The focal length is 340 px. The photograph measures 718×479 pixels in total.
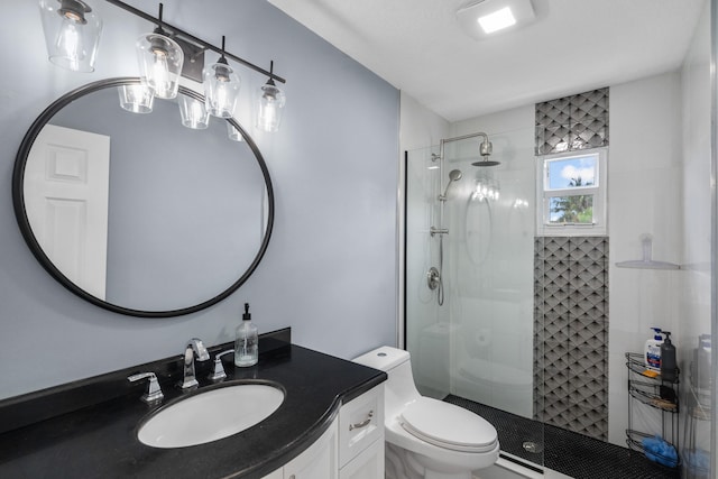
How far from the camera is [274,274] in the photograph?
1557 mm

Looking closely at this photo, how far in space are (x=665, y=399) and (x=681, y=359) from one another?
0.84 feet

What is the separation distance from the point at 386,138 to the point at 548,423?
7.98 ft

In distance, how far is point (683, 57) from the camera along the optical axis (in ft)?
6.53

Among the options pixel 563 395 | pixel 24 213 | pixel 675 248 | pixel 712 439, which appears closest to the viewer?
pixel 24 213

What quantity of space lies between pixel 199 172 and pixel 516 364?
7.23 ft

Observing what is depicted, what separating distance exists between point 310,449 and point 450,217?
6.23 ft

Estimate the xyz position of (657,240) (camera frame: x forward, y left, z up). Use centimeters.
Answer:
(219, -192, -1)

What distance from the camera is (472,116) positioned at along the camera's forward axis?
297 cm

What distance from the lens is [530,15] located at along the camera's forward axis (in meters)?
1.58

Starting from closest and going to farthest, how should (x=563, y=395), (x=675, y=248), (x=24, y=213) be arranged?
(x=24, y=213) < (x=675, y=248) < (x=563, y=395)

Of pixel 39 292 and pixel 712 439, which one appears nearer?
pixel 39 292

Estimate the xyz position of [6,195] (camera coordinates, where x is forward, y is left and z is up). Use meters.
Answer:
(0.88, 0.92, 0.11)

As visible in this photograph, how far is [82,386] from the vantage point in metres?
0.98

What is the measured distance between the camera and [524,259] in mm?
2238

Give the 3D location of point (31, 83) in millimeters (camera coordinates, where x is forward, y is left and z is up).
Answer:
(925, 888, 423)

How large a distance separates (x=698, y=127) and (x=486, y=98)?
4.14 feet

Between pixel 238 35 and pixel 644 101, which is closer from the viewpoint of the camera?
pixel 238 35

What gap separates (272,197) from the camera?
4.99 ft

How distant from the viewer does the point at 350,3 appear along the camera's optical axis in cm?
154

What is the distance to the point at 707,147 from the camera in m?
1.47

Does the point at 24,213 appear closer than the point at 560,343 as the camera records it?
Yes

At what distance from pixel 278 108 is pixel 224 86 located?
260 mm
